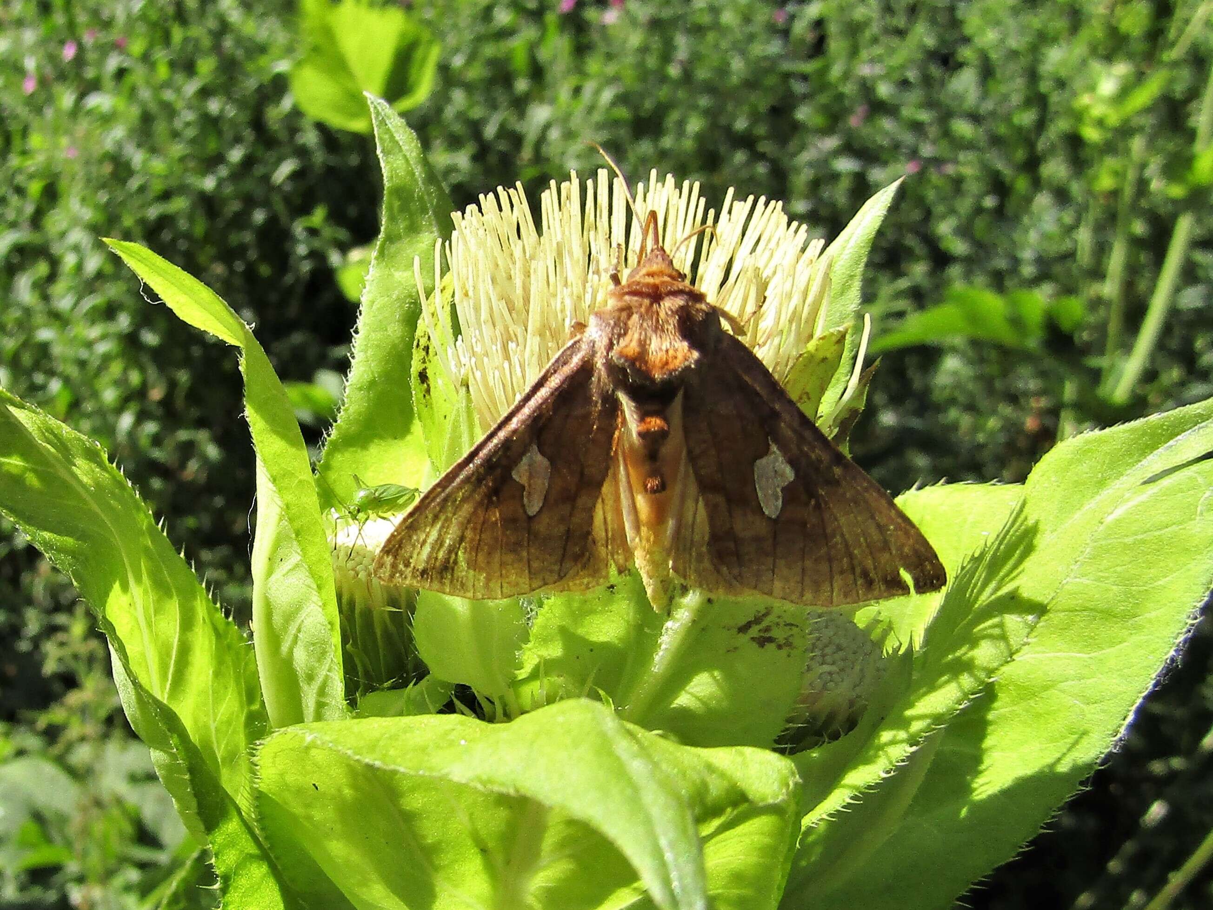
Measured from the camera, the green leaf @ (280, 517) is 113 millimeters away.
The camera sees the brown moth at a depth of 115 millimeters.
From the lens, the thistle bud @ (371, 611) is about 124 millimeters away.
The surface at (222, 721) is at a depth of 119 millimeters.
Between the thistle bud @ (371, 611) and the brown moth @ (660, 475), the distance is 24 millimeters.
